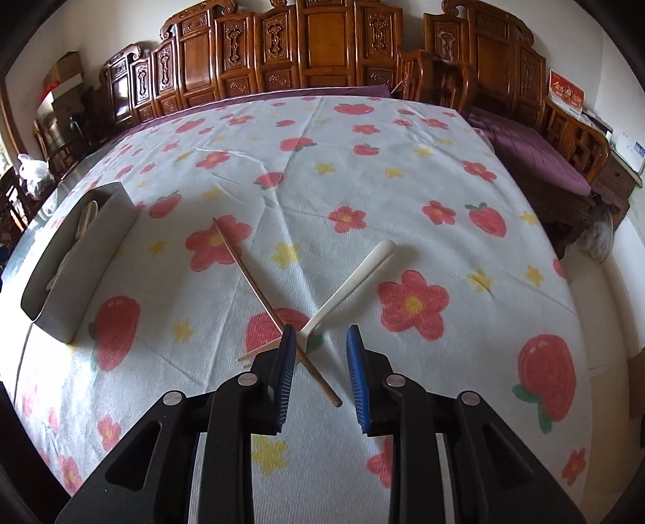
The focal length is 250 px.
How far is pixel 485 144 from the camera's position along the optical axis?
13.00 inches

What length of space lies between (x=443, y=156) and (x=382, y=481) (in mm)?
367

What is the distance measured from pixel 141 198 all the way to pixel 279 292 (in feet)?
0.936

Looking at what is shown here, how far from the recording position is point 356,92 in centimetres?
81.3

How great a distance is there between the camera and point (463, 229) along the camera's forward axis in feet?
0.690

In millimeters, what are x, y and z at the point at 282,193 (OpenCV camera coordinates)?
(-40, -83, 252)

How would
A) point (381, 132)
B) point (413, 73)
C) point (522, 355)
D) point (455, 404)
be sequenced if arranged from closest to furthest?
point (455, 404) < point (522, 355) < point (381, 132) < point (413, 73)

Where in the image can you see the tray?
(60, 290)

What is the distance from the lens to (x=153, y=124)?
38.07 inches

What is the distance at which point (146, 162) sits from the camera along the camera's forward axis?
1.200 ft

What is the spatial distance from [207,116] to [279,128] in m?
0.280

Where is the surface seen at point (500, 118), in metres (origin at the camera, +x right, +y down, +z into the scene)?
(0.802, -0.687, 0.725)

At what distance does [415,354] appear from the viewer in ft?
0.488

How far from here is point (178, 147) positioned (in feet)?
1.243

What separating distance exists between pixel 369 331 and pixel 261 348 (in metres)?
0.073

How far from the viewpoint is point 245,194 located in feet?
0.843

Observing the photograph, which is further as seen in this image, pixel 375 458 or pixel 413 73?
pixel 413 73
